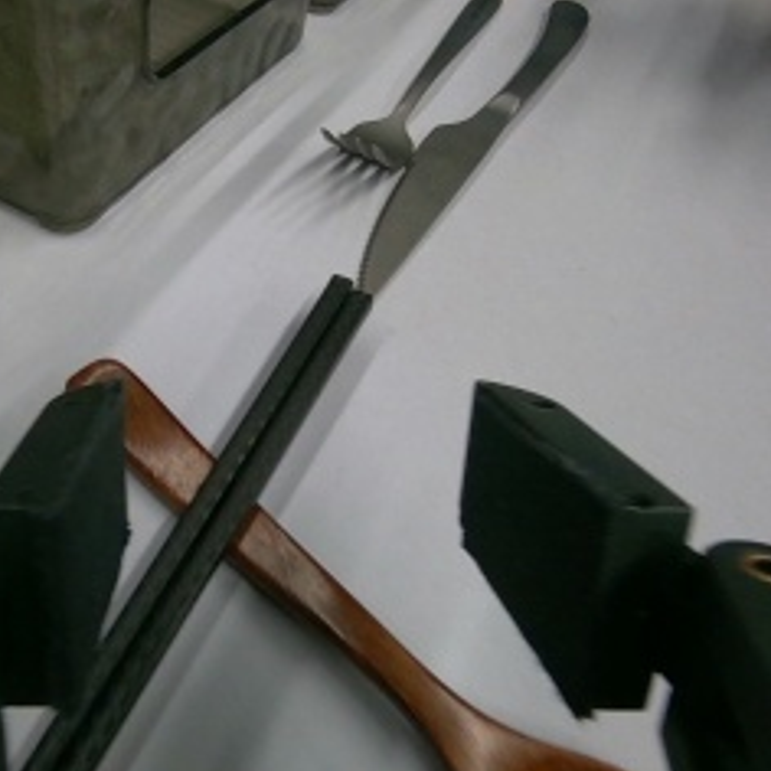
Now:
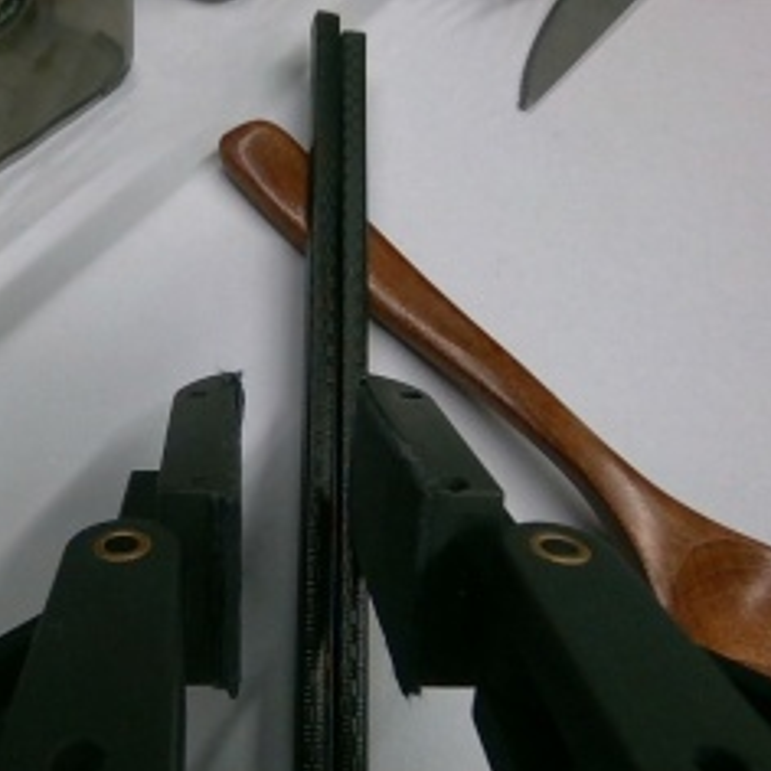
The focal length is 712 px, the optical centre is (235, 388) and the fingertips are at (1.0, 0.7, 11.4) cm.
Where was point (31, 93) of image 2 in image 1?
out of view
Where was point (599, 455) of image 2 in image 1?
[420, 685]
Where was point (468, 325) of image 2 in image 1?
[319, 571]
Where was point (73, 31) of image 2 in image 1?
out of view
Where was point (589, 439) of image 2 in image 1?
[412, 670]
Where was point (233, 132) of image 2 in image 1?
[80, 372]
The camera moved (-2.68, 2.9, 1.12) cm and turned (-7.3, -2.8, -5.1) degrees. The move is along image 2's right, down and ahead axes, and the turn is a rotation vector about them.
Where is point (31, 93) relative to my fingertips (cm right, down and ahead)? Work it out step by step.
In image 1: out of view, so can't triangulate
Depth by eye ≈ 14.5 cm
Right of the camera = (x - centre x) · depth / focal length = (31 - 235) · 14.5 / 712 = -4.2 cm
Down from the camera = (y - centre y) · depth / focal length = (93 - 388) · 14.5 / 712 = -6.0 cm
Offset = (right, down, depth) - fingertips = (-4.2, -6.0, 14.5) - (1.0, 0.7, 11.4) = (-5.2, -6.7, 3.1) cm
If I closed now, would that point be between the fingertips? no
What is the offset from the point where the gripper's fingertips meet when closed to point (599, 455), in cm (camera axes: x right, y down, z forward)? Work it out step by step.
In image 1: (420, 685)
Lens distortion: small
With the camera's turn undone = (420, 685) rotated by (7.3, 2.8, 5.1) degrees = (426, 602)
Disparity in x = 426 - 599 = -173 px
Pixels from centre = 426 - 235 = 191 px
Depth = (focal length · move right - pixels from centre · move ahead) / disparity = (712 · (-2.68) - 191 · 1.12) / (-173) = (-1908.16 - 213.92) / (-173) = -2122.08 / (-173) = 12.3 cm
Right of the camera = (x - centre x) · depth / focal length = (599 - 235) · 12.3 / 712 = 6.3 cm
Down from the camera = (y - centre y) · depth / focal length = (455 - 388) · 12.3 / 712 = 1.2 cm
Offset = (right, down, depth) - fingertips = (6.3, 1.2, 12.3) - (1.0, 0.7, 11.4) = (5.3, 0.5, 0.9) cm
If I closed now, would that point be between the fingertips? no
